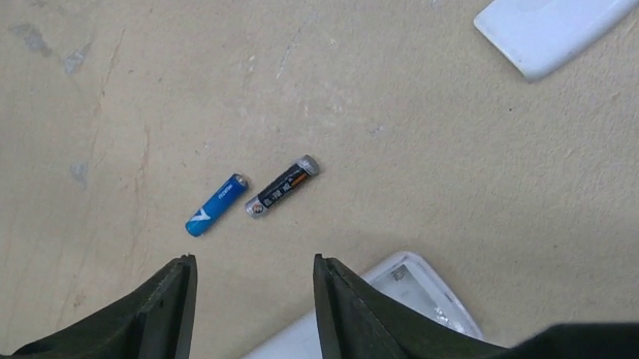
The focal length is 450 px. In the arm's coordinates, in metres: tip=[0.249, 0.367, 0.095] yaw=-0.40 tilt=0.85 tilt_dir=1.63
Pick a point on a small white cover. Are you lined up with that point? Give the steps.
Small white cover: pixel (567, 0)
Where the gripper would land if lowered vertically: (331, 227)
Error right in the picture ≈ 0.092 m
Error up in the picture ≈ 0.093 m
Picture right, in the arm's axes = (cos(yaw), sin(yaw)) = (cos(-0.40), sin(-0.40)) = (0.921, -0.389)
Picture up, in the arm's axes = (-sin(yaw), cos(yaw)) = (0.389, 0.921)
Move = error right × picture right + error up × picture up = 0.092 × (0.921, -0.389) + 0.093 × (0.389, 0.921) = (0.121, 0.050) m
Target = tip + move = (0.249, 0.367) + (0.121, 0.050) = (0.370, 0.417) m
Distance to move = √(0.121² + 0.050²) = 0.131 m
Lined up (within 0.02 m)? 0.131 ≥ 0.02, so no
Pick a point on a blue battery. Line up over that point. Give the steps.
Blue battery: pixel (226, 194)
Where the gripper would land if lowered vertically: (331, 227)
Error right in the picture ≈ -0.052 m
Error up in the picture ≈ 0.015 m
Picture right, in the arm's axes = (cos(yaw), sin(yaw)) = (cos(-0.40), sin(-0.40)) = (0.921, -0.389)
Picture up, in the arm's axes = (-sin(yaw), cos(yaw)) = (0.389, 0.921)
Move = error right × picture right + error up × picture up = -0.052 × (0.921, -0.389) + 0.015 × (0.389, 0.921) = (-0.042, 0.034) m
Target = tip + move = (0.249, 0.367) + (-0.042, 0.034) = (0.207, 0.401) m
Distance to move = √((-0.042)² + 0.034²) = 0.054 m
Lined up already (within 0.02 m)? 0.054 ≥ 0.02, so no
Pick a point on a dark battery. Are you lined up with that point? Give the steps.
Dark battery: pixel (302, 170)
Where the gripper would land if lowered vertically: (331, 227)
Error right in the picture ≈ -0.011 m
Error up in the picture ≈ 0.028 m
Picture right, in the arm's axes = (cos(yaw), sin(yaw)) = (cos(-0.40), sin(-0.40)) = (0.921, -0.389)
Picture up, in the arm's axes = (-sin(yaw), cos(yaw)) = (0.389, 0.921)
Move = error right × picture right + error up × picture up = -0.011 × (0.921, -0.389) + 0.028 × (0.389, 0.921) = (0.001, 0.030) m
Target = tip + move = (0.249, 0.367) + (0.001, 0.030) = (0.250, 0.397) m
Distance to move = √(0.001² + 0.030²) = 0.030 m
Lined up (within 0.02 m)? 0.030 ≥ 0.02, so no
